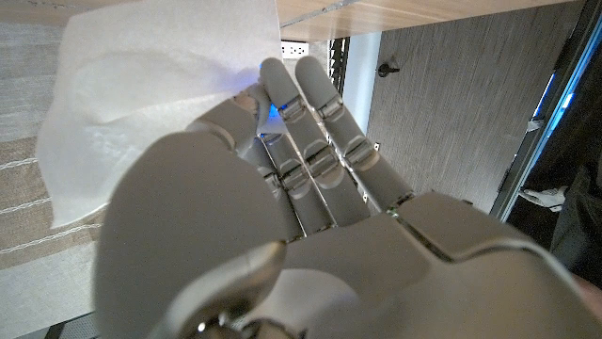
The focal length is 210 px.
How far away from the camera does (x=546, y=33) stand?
1009 millimetres

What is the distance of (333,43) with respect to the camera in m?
0.78

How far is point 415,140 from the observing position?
5.194 feet

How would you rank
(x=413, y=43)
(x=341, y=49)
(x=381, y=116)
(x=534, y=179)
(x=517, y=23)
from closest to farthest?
(x=341, y=49), (x=517, y=23), (x=534, y=179), (x=413, y=43), (x=381, y=116)

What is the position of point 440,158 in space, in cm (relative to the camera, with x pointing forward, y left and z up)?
(149.6, -103.0, 10.4)

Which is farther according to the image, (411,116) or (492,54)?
(411,116)

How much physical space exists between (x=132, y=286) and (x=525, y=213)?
188.9 cm

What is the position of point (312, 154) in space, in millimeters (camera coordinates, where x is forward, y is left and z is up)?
(119, -9, 10)

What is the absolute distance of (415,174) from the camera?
1.65 m

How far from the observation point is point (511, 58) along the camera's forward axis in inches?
43.96

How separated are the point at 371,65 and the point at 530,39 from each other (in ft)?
2.95

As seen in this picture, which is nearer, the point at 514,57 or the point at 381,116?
the point at 514,57

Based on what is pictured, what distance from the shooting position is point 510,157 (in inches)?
48.69

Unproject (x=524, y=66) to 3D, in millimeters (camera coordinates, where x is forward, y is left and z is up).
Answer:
(1089, -1184, 516)

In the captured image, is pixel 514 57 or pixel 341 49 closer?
pixel 341 49

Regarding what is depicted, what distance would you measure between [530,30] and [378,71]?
2.563 feet

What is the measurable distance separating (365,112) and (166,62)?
77.18 inches

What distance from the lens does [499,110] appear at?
3.965 ft

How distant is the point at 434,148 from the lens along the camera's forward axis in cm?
150.5

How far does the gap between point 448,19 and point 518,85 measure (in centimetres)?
123.5

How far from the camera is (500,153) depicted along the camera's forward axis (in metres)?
1.26

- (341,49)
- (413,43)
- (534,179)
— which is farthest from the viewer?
(413,43)

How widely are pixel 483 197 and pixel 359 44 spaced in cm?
131.6
